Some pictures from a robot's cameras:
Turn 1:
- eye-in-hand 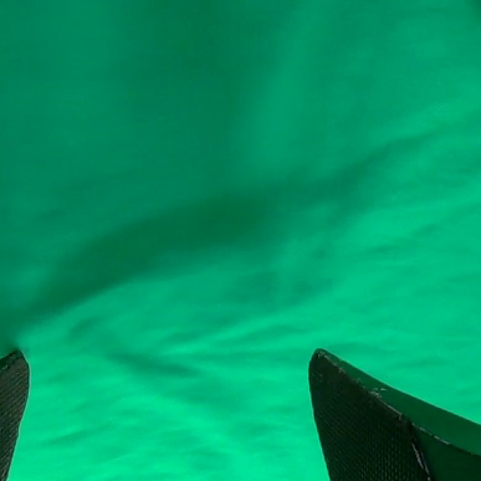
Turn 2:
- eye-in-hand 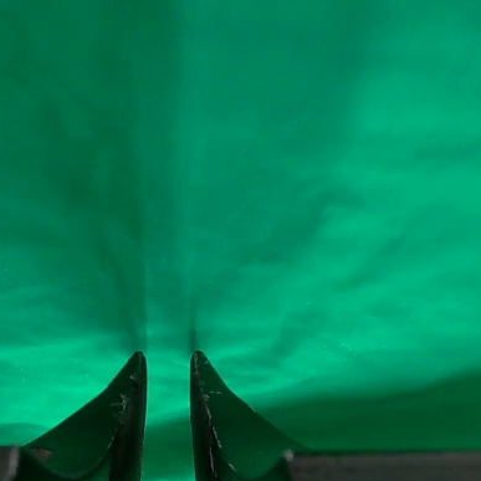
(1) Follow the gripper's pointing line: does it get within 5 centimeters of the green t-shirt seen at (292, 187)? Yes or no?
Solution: no
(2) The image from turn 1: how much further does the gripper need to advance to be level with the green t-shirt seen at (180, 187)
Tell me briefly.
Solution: Approx. 2.6 centimeters.
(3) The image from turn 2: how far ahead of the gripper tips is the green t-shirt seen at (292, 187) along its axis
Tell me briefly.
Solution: Estimated 0.9 centimeters.
